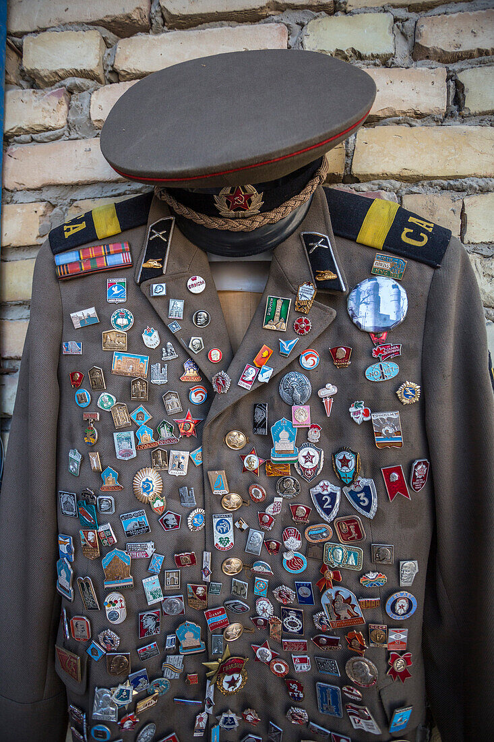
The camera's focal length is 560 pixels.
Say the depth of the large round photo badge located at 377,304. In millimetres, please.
615 millimetres

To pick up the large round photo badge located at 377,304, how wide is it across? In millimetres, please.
67 millimetres

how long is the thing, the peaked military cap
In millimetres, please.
278 millimetres

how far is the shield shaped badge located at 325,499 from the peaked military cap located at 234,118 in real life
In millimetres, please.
408 millimetres

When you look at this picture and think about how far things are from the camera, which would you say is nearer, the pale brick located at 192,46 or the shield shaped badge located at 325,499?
the shield shaped badge

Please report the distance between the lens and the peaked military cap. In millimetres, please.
546 millimetres

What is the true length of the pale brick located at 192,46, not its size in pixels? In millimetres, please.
236 millimetres

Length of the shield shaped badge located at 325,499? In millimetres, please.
48 millimetres

